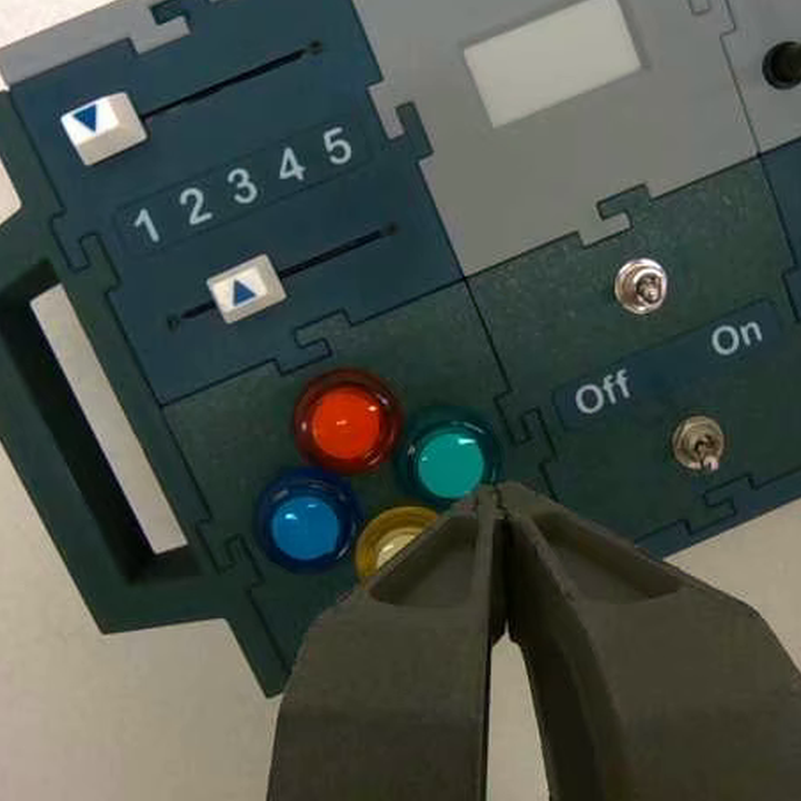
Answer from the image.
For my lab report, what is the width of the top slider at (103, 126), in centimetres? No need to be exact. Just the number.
2
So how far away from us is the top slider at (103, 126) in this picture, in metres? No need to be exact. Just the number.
0.20
